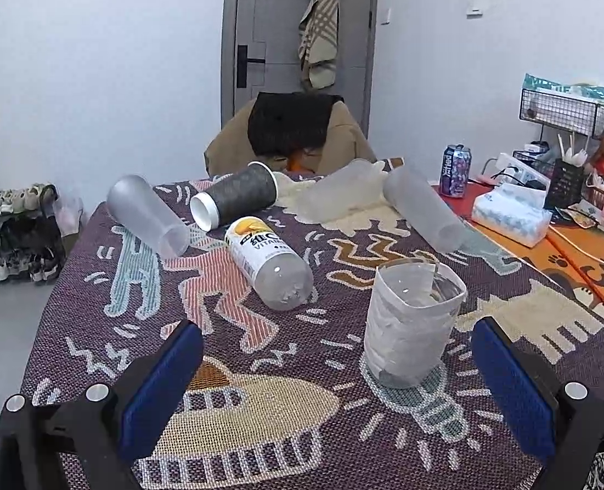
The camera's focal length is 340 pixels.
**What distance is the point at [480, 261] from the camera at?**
~459 mm

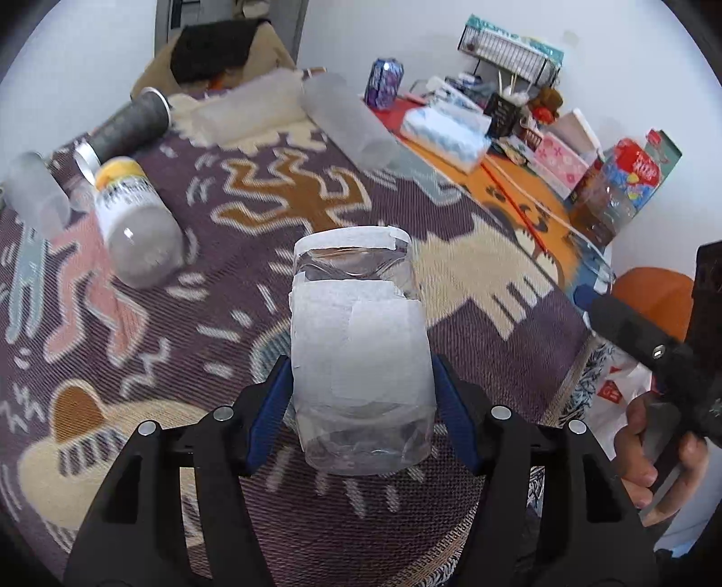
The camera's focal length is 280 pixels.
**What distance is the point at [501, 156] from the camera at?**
~528 mm

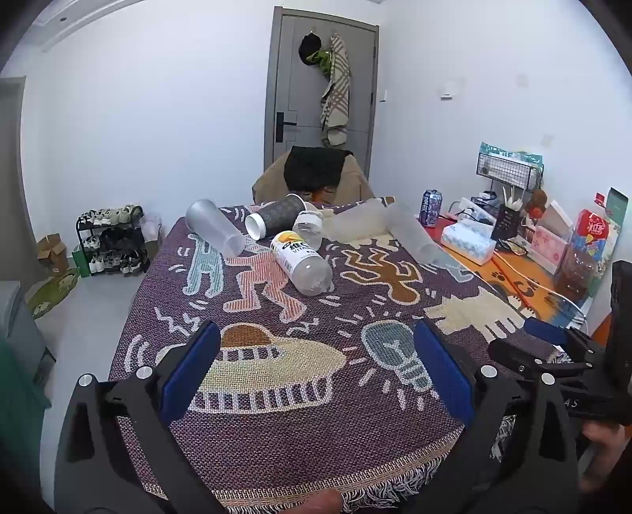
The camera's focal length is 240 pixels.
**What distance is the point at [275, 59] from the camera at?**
~1373 mm

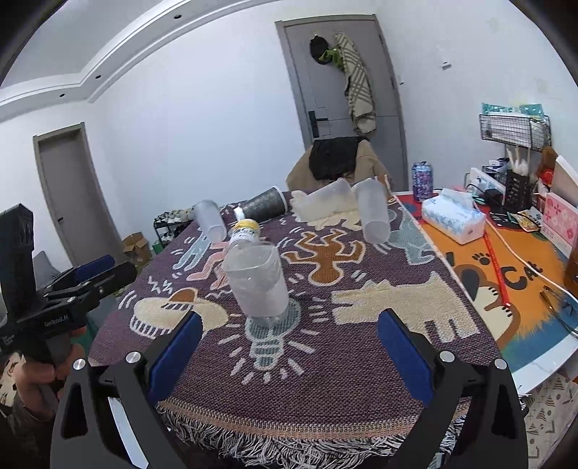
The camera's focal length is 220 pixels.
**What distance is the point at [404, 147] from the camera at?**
~1626 mm

